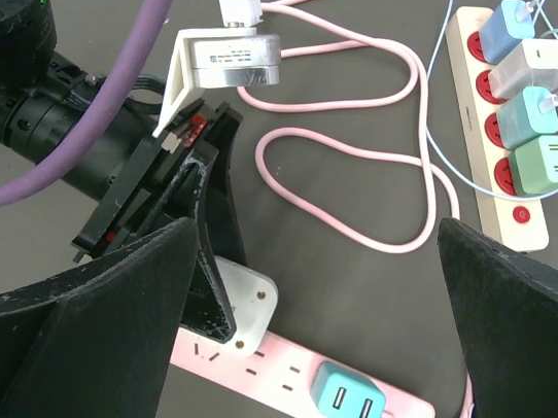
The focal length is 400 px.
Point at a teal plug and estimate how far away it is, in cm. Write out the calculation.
Location: (520, 118)
Edge pixels: (517, 94), (534, 138)
Size in pixels = sqrt((534 - 517)**2 + (138 - 94)**2) = 47 px
True size ~ 4.1 cm
Depth = focal length * true size / size in pixels = 400 * 4.1 / 47 = 34.9 cm
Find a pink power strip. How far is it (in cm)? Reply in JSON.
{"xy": [276, 377], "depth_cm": 28.4}
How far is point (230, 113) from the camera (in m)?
0.26
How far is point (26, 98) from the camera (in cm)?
19.1
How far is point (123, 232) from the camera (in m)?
0.19
